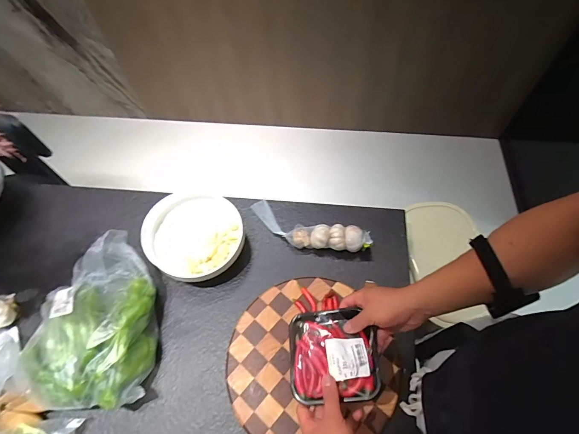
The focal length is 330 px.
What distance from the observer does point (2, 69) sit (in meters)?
1.90

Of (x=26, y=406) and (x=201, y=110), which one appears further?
(x=201, y=110)

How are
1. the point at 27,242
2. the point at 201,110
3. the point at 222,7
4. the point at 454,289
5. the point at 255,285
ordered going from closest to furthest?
the point at 454,289 < the point at 255,285 < the point at 27,242 < the point at 222,7 < the point at 201,110

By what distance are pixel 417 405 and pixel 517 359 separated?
186 millimetres

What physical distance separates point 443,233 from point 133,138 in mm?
1950

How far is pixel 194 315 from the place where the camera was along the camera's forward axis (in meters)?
0.69

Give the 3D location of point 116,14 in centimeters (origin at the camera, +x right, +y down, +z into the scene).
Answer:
(-81.6, -95.4, 156.7)

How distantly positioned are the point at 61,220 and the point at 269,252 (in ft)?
1.76

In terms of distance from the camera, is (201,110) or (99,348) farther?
(201,110)

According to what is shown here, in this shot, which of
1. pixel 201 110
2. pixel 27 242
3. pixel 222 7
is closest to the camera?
pixel 27 242

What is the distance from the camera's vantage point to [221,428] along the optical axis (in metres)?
0.59

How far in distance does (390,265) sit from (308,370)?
1.098ft

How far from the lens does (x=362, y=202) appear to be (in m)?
2.62

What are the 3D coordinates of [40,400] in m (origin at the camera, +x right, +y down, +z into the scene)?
(-0.436, 0.321, 0.586)

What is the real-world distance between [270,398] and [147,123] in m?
1.99

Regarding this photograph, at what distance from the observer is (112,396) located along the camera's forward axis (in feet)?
1.85

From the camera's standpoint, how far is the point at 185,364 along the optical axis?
64.9 centimetres

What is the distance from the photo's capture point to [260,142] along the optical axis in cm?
233.2

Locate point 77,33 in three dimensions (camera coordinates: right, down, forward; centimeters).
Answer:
(-105.4, -91.3, 166.2)

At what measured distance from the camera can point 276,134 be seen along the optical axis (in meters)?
2.20

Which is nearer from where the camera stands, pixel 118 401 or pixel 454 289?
pixel 454 289

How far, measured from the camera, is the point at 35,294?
2.395 feet

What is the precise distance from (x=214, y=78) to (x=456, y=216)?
1.59 m
